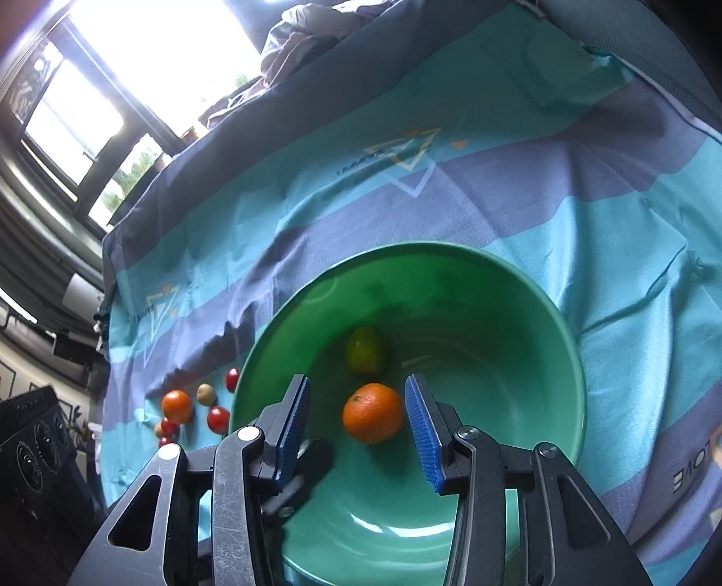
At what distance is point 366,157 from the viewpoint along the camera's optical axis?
41.5 cm

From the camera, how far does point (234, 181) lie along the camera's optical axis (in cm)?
48.2

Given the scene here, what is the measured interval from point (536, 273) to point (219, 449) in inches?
9.58

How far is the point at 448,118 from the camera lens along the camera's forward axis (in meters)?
0.371

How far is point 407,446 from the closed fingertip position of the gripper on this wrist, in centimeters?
8.5

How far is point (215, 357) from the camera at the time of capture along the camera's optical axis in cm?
30.9

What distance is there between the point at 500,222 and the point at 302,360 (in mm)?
228

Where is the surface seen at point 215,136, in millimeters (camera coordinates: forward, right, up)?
(451, -306, 368)

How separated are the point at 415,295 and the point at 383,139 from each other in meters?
0.356

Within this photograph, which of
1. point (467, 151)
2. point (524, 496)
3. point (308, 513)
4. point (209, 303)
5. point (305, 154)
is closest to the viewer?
point (524, 496)

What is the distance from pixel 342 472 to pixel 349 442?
0.025 m

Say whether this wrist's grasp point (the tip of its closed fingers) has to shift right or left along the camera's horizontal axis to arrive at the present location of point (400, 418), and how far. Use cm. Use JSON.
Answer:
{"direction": "right", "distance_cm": 2.7}

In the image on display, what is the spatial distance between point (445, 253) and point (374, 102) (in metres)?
0.436

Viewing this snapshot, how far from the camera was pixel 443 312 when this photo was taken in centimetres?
20.4

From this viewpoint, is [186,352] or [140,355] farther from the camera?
[140,355]

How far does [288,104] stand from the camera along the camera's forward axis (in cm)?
42.3

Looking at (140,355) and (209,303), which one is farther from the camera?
(140,355)

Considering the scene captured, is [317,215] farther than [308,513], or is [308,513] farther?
[317,215]

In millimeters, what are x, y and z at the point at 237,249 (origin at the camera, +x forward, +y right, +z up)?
(449, -215, 105)

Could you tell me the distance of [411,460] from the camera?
0.563ft

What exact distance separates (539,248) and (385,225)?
0.562ft

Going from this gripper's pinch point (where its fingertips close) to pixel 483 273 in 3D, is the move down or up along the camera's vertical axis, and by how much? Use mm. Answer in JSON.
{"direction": "up", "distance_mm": 57}

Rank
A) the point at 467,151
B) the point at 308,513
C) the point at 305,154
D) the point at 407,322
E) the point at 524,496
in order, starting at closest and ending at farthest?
the point at 524,496, the point at 308,513, the point at 407,322, the point at 467,151, the point at 305,154

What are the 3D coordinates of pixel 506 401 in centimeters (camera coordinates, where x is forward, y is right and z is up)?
(15.6, 9.5, -6.0)

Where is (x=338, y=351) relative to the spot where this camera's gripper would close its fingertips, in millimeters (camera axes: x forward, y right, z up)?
(100, -19, 1)

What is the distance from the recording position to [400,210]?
1.023 ft

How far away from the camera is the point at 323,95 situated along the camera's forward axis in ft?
1.349
